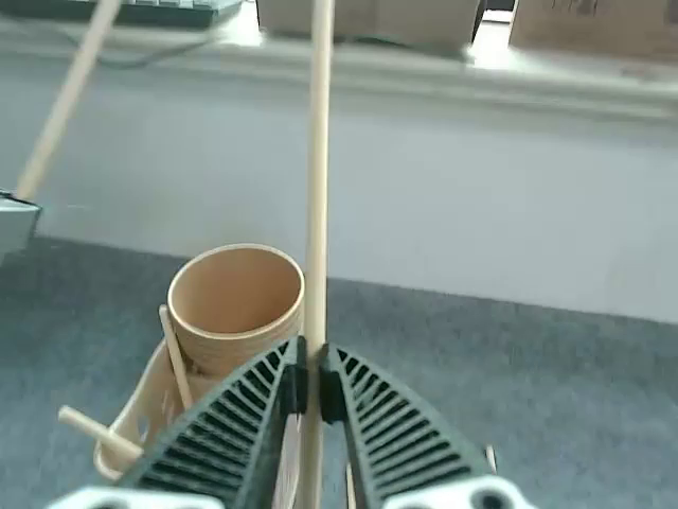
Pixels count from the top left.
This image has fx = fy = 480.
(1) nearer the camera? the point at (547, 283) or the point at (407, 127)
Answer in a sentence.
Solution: Between the point at (547, 283) and the point at (407, 127), the one closer to the camera is the point at (407, 127).
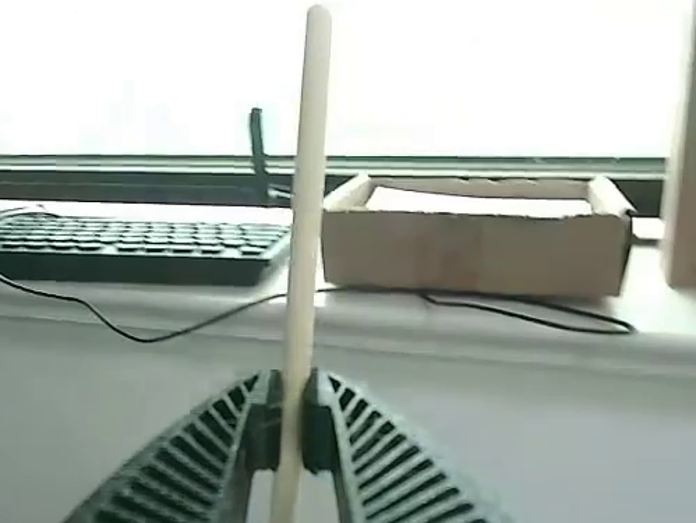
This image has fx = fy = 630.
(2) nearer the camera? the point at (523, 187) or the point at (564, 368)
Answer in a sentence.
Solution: Between the point at (523, 187) and the point at (564, 368), the one closer to the camera is the point at (564, 368).
